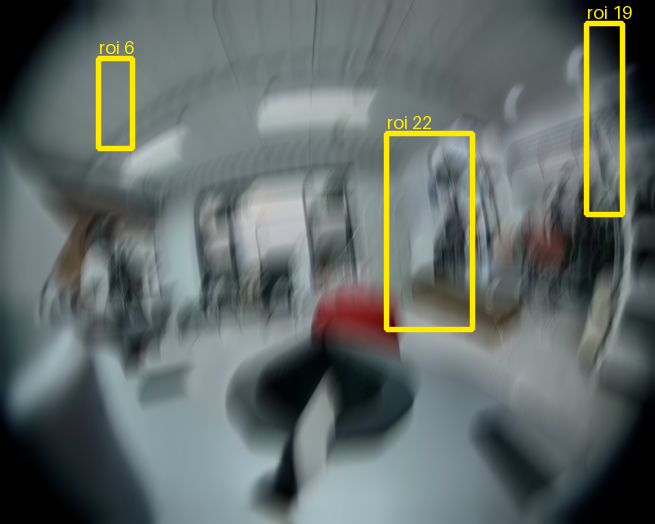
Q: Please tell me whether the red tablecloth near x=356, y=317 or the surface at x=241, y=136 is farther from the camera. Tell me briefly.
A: The surface at x=241, y=136, I'd say.
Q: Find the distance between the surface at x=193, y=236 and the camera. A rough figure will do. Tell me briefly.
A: 2.8 m.
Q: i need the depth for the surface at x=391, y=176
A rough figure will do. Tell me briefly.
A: Its depth is about 3.0 m.
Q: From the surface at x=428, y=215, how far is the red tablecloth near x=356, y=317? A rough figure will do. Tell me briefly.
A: My estimate is 3.4 m.
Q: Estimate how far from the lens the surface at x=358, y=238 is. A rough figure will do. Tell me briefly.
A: The camera is 3.1 m from the surface at x=358, y=238.
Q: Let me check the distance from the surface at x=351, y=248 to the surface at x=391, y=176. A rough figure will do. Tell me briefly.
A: It's about 1.8 m.
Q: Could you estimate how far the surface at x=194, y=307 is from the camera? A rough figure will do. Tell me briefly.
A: It's 2.7 m away.
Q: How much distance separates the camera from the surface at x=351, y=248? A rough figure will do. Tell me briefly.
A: 3.3 m.
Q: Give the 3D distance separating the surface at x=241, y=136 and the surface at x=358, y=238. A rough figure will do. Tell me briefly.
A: Estimated: 2.7 m.
